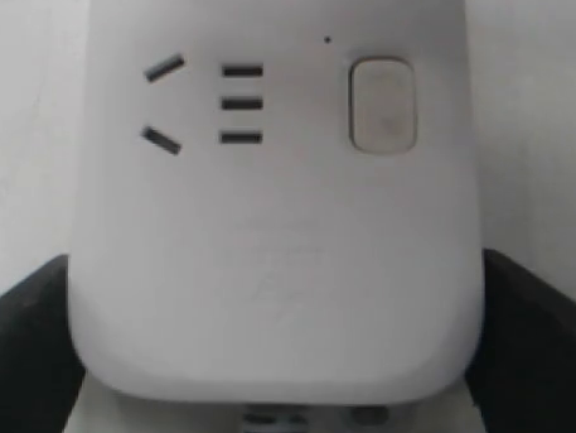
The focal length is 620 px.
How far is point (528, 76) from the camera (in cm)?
13.9
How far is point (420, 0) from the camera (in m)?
0.114
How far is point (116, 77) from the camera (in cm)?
11.6
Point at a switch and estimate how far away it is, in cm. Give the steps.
Pixel: (381, 82)
Opposite edges: (383, 58), (383, 153)
Size in the image = 153 − 58 = 95 px
Actual size ≈ 1.7 cm
Depth = focal length × actual size / size in the image = 620 × 1.7 / 95 = 11.1 cm
